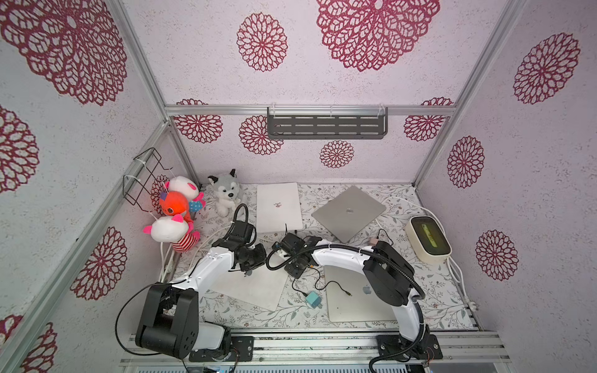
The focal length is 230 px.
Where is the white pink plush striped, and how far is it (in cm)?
(176, 230), 82.1 cm
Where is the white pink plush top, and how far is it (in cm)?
(183, 184), 95.2 cm
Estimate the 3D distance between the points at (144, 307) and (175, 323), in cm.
7.1
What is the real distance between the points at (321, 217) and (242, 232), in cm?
48.5
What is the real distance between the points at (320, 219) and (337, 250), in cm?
48.2
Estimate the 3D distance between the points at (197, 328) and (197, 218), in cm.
71.6
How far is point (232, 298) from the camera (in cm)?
86.0
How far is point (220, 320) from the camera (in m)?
0.815
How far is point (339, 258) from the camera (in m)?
0.600
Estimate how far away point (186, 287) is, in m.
0.458
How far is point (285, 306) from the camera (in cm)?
84.6
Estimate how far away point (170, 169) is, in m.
0.894
